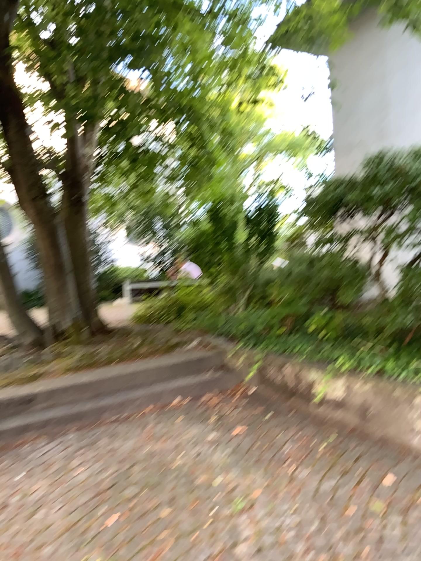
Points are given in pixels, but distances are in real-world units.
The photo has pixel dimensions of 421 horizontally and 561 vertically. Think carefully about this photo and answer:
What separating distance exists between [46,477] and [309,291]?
2.92 meters

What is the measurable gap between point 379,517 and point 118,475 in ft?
4.76

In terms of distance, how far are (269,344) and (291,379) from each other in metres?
0.37

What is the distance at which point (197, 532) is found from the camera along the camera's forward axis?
2.10 meters

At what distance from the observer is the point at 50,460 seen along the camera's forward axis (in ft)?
9.92

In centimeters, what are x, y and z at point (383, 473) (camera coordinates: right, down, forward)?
(92, 105, 246)

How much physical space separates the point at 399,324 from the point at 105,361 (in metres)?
2.76

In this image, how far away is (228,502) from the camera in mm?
2322

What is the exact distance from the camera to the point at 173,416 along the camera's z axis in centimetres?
359

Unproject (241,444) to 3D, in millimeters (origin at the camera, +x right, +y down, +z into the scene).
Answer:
(201, 1086, 2963)

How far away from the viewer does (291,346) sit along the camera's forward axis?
4133 millimetres

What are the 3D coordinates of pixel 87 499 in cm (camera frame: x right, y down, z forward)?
(-65, 121, 249)

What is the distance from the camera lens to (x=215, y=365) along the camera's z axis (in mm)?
4637

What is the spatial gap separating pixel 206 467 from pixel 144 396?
140 cm

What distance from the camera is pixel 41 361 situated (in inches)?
183

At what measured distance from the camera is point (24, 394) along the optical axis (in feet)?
12.7

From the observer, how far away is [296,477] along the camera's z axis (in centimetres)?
249

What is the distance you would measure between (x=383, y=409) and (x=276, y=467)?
97 cm
